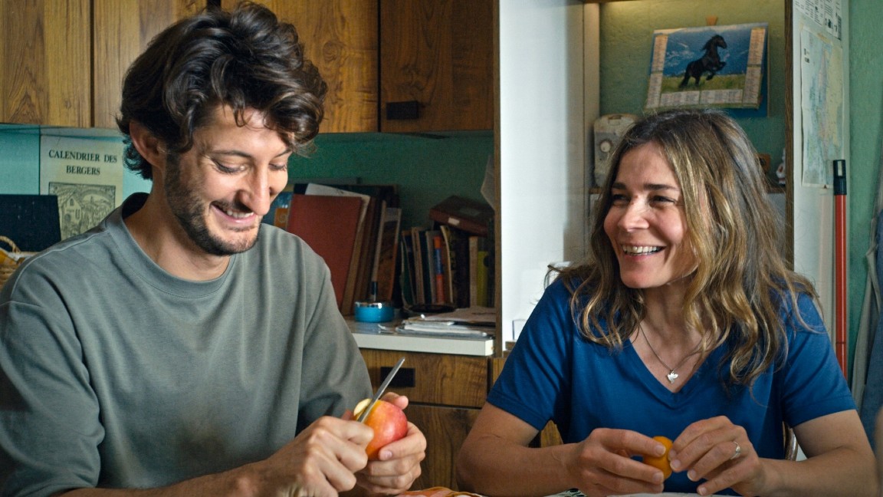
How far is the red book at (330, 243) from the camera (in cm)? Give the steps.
Endpoints: (359, 198), (340, 310)
Physical size ≈ 38.8 cm
Size in pixels = √((359 - 340)² + (310 - 198)²) = 114 px
Focal length ≈ 920 px
Distance from the camera = focal length · physical size / size in pixels = 920 · 38.8 / 114 = 313.1 cm
